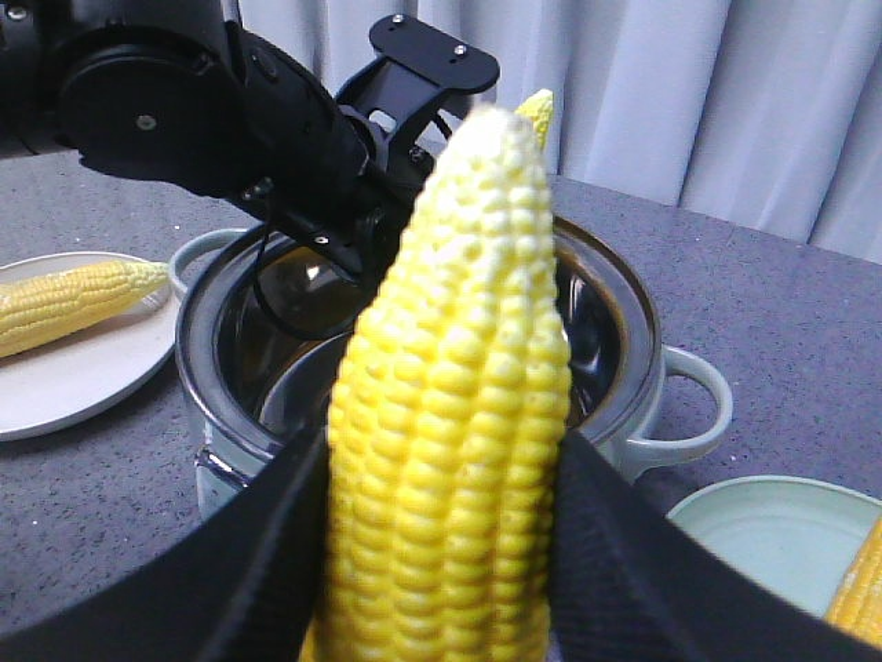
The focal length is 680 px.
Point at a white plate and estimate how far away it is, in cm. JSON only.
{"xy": [57, 385], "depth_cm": 46.6}
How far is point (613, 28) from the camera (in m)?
0.640
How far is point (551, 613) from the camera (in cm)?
10.8
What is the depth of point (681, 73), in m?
0.612
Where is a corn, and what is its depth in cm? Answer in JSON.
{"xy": [448, 410], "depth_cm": 10.1}
